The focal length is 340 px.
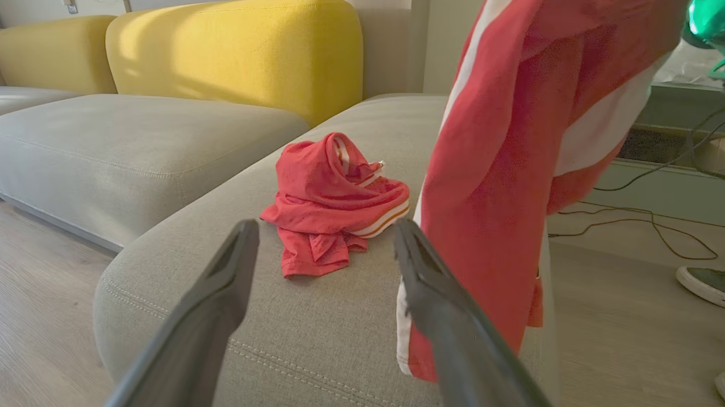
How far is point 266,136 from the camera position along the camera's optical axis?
91.3cm

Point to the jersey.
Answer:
(506, 156)

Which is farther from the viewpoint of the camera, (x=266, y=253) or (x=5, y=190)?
(x=5, y=190)

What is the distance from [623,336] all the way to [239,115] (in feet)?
3.53

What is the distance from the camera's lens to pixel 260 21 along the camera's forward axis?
1.03m

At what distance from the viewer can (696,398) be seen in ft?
2.05

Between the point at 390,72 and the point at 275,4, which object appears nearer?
the point at 275,4

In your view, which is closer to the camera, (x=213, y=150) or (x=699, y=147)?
(x=213, y=150)

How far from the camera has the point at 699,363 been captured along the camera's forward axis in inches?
27.07

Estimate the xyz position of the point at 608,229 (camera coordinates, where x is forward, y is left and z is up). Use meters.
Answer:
(1.094, -0.748, -0.077)

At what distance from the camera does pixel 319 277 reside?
369 millimetres

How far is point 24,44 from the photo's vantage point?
156.7 centimetres

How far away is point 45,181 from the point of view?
0.86m

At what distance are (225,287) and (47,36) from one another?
2.20 metres

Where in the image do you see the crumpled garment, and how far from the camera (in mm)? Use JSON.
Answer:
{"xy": [323, 191], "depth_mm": 378}

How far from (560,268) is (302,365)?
83.3 centimetres

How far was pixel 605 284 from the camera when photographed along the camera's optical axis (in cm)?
88.0

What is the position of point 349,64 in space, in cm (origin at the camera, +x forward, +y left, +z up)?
(110.8, 4.6, 45.8)

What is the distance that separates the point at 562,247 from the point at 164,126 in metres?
1.15
